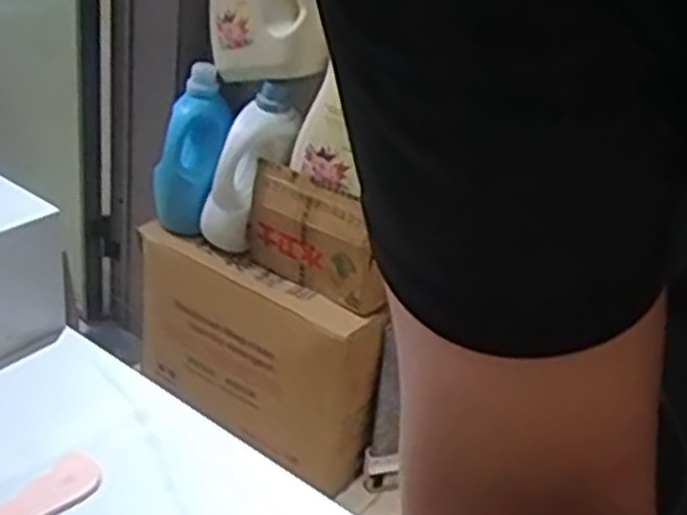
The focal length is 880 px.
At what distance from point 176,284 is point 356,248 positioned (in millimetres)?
390

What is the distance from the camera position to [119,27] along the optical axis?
185.3cm

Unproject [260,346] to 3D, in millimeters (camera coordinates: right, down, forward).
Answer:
(-143, 153, 1514)

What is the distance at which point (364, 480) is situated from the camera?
160.6 cm

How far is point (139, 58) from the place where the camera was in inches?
73.78

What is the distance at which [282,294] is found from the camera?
1530 mm

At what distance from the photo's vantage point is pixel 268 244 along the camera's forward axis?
154.9cm

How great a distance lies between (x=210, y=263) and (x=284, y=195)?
22.7cm

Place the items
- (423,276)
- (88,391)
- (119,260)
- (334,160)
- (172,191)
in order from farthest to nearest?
1. (119,260)
2. (172,191)
3. (334,160)
4. (88,391)
5. (423,276)

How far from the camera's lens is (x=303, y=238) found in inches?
58.15

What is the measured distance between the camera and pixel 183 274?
1.593m

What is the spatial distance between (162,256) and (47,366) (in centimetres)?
99.9

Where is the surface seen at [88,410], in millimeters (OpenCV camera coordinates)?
(-169, 101, 580)

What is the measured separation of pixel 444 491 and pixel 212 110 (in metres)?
1.406

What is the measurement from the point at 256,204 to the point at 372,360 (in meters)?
0.336

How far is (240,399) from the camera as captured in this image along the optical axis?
157.9 cm

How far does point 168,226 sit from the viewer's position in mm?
1624

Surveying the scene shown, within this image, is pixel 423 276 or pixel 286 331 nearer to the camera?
pixel 423 276

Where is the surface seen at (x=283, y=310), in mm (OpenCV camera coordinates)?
(-103, 90, 1505)

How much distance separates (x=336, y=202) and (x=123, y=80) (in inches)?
28.45

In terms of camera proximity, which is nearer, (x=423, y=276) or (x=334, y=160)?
(x=423, y=276)

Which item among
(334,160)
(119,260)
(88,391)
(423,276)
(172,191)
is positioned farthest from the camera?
(119,260)
